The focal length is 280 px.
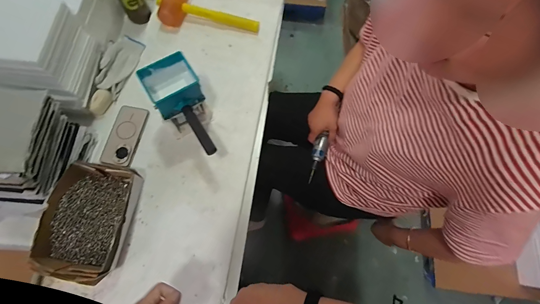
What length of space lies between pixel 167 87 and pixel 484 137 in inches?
24.75

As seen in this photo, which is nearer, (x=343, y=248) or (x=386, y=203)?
(x=386, y=203)

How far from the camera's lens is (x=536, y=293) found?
4.328 ft

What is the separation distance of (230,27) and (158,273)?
721 mm

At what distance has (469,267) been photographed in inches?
55.53

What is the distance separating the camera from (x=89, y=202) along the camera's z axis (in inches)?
25.72

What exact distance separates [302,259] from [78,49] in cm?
134.1

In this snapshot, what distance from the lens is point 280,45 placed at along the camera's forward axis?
6.238ft

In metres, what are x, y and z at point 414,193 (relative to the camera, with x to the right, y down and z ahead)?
(0.327, 0.094, 0.632)

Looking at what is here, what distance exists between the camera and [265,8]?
92.4cm

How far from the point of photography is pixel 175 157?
0.726m

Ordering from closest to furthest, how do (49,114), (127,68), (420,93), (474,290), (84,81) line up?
1. (420,93)
2. (49,114)
3. (84,81)
4. (127,68)
5. (474,290)

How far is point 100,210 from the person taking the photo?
649 millimetres

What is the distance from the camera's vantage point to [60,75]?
671 mm

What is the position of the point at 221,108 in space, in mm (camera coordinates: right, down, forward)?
(-137, -122, 790)

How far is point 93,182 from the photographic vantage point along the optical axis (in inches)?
26.70

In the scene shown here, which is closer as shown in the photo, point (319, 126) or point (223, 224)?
point (223, 224)

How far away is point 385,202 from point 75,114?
0.832 metres

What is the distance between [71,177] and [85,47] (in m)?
0.343

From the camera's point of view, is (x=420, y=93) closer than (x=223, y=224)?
Yes

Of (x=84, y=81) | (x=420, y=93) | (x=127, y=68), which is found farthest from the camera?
(x=127, y=68)

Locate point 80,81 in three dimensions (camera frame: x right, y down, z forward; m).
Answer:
(-0.495, -0.185, 0.732)

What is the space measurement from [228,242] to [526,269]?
1.468m
